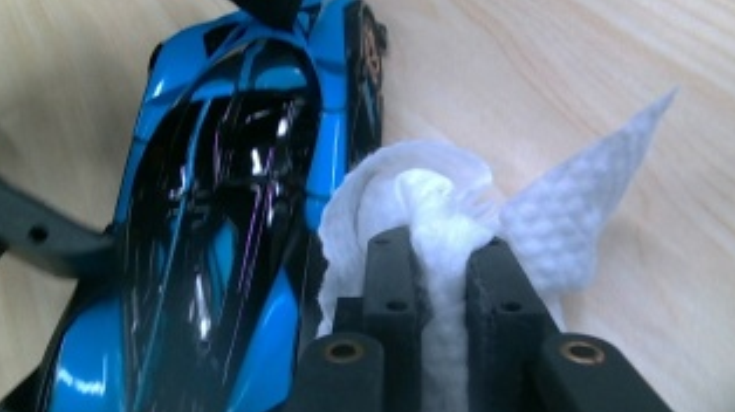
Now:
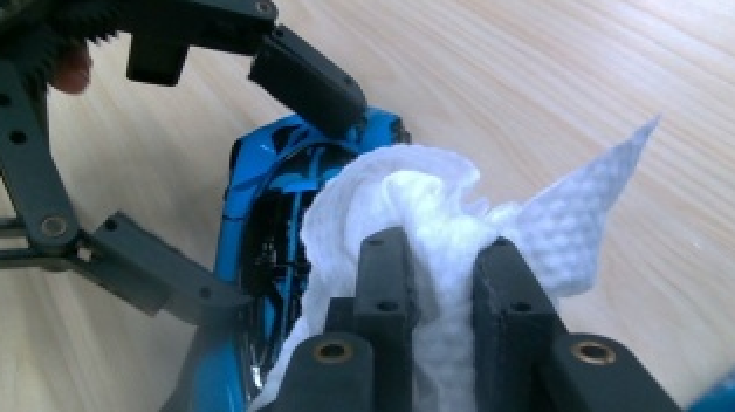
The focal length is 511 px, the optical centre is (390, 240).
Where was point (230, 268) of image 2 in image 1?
[126, 204]
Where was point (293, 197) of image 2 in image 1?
[198, 114]
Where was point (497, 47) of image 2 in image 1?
out of view
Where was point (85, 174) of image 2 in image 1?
[7, 101]
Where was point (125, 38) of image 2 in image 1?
out of view
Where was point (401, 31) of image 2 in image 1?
out of view
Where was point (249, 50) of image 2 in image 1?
moved
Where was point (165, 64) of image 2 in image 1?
moved
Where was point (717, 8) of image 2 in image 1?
out of view
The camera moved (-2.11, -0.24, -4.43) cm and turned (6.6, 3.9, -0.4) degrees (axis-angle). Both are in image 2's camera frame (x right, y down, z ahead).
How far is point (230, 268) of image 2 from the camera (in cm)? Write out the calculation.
Match in image 1: (126, 204)
Lens distortion: small
Corrected for the turn = (126, 204) rotated by (-6.6, -3.9, 0.4) degrees = (81, 261)
Shift in x = 81 − 230 = -149 px
Pixels from centre = 81 − 390 = -309 px
Depth = (focal length × move right − pixels from centre × move ahead) ÷ shift = (511 × (-2.11) − (-309) × (-4.43)) ÷ (-149) = (-1078.21 − 1368.87) ÷ (-149) = -2447.08 ÷ (-149) = 16.4 cm
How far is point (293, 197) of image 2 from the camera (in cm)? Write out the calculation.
Match in image 1: (198, 114)
Lens distortion: small
Corrected for the turn = (198, 114) rotated by (-6.6, -3.9, 0.4) degrees = (163, 171)
Shift in x = 163 − 293 = -130 px
Pixels from centre = 163 − 390 = -227 px
Depth = (focal length × move right − pixels from centre × move ahead) ÷ shift = (511 × (-2.11) − (-227) × (-4.43)) ÷ (-130) = (-1078.21 − 1005.61) ÷ (-130) = -2083.82 ÷ (-130) = 16.0 cm
